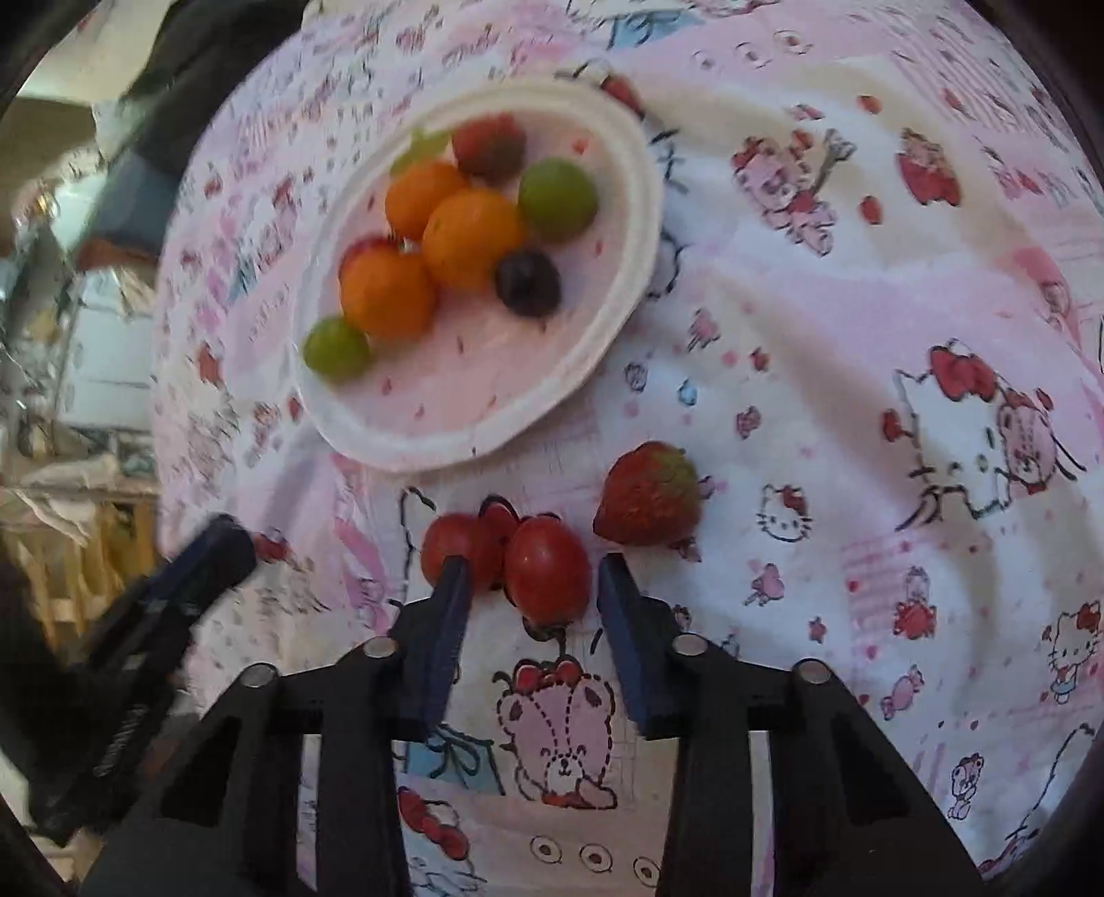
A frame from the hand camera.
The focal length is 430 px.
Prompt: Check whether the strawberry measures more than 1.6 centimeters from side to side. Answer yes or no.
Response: yes

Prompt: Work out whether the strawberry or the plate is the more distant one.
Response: the plate

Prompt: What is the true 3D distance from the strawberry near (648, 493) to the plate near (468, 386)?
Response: roughly 9.2 centimeters

